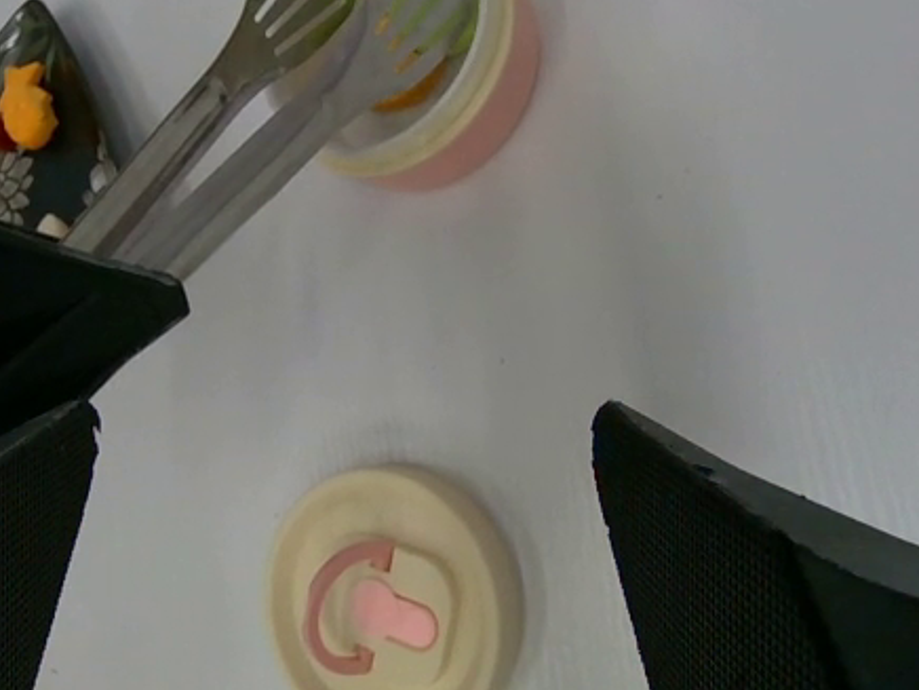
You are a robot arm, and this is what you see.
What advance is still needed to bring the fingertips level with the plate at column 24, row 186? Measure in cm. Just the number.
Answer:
31.1
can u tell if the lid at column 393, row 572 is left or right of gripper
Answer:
right
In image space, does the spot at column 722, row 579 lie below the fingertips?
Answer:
yes
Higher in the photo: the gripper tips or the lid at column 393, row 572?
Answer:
the gripper tips
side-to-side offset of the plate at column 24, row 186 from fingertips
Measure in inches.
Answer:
left 8.1
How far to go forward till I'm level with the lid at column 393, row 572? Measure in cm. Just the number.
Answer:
5.3
